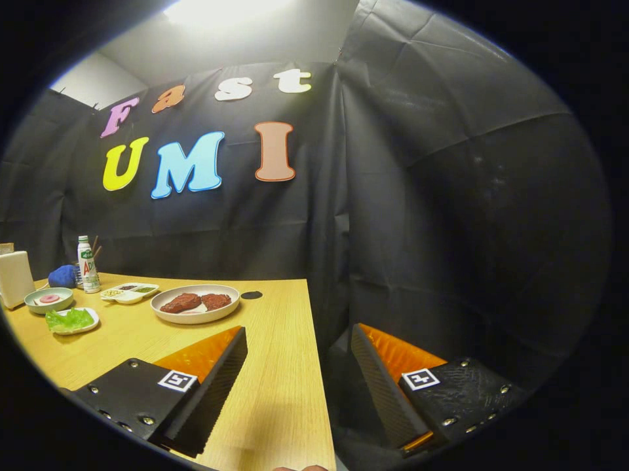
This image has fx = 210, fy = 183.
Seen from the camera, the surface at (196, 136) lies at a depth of 63.6 centimetres.
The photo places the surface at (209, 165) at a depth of 63.5 centimetres.
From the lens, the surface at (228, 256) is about 64.0 centimetres away.
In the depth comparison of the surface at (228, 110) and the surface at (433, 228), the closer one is the surface at (433, 228).
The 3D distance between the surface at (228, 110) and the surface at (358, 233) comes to 71.7 centimetres.
